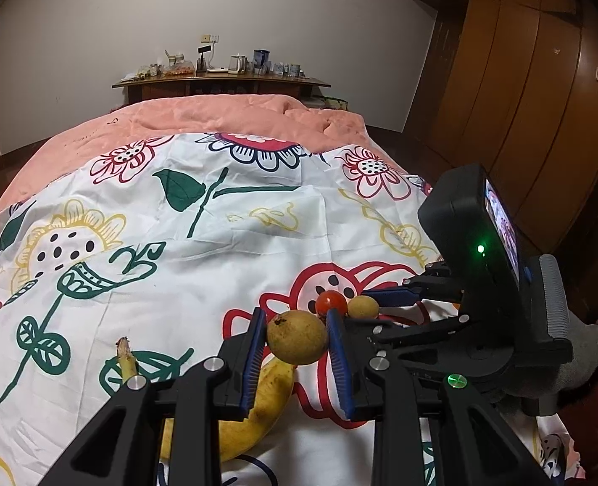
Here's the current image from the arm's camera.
Looking at this photo, what's the depth of the brown pear at (296, 337), in m? Roughly is fine.

About 0.10 metres.

Can you tell how far the spot at pixel (362, 456) is from the camera, in m? Roughly is fine.

About 0.12 metres.

What's the distance from my viewpoint to the spot at pixel (335, 156), in m? Roughly is fine.

About 0.60 metres.

Find which of the spot at pixel (172, 159) and the spot at pixel (406, 393) lies farther from the camera.

The spot at pixel (172, 159).

does the spot at pixel (320, 296) sit closer to the lens than the spot at pixel (362, 42) does

Yes.

